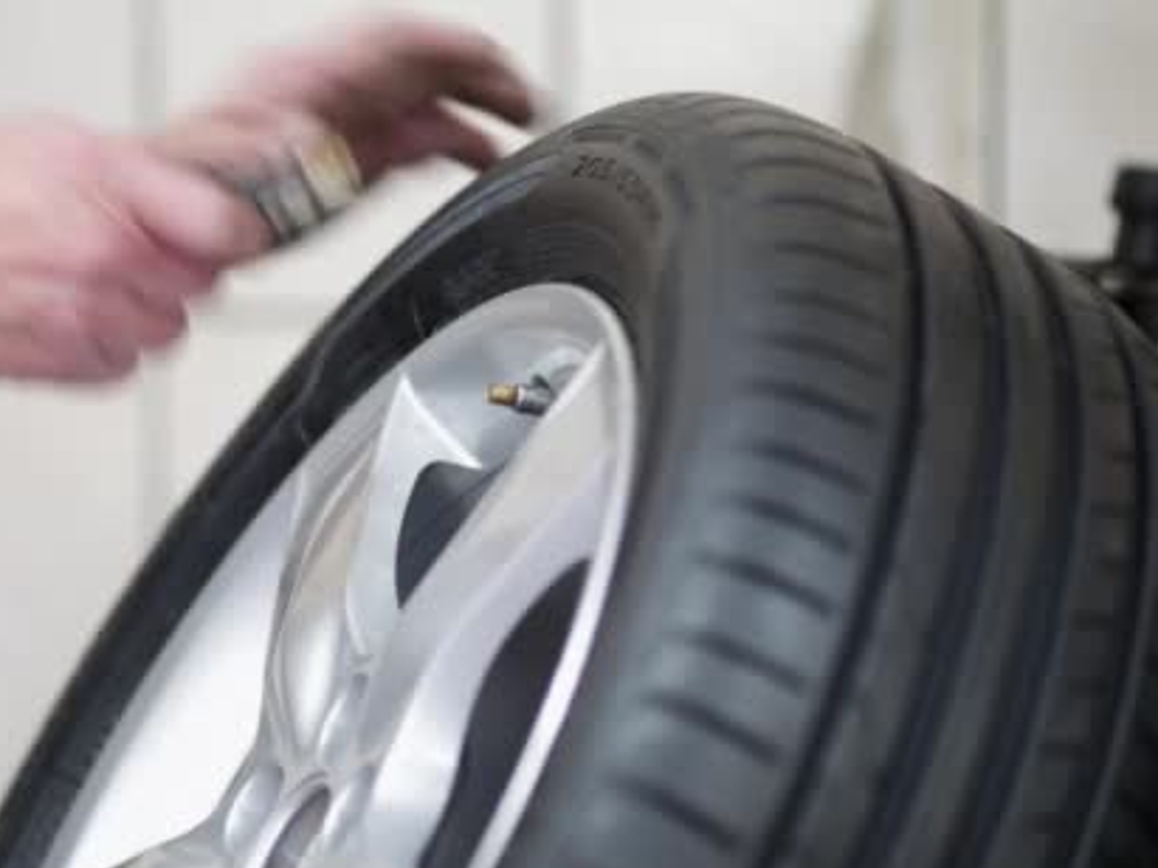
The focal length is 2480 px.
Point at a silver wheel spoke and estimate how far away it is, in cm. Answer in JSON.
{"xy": [477, 612], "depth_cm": 74.1}
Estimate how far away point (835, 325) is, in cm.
62.9
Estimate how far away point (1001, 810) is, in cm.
59.8
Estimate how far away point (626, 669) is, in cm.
59.7
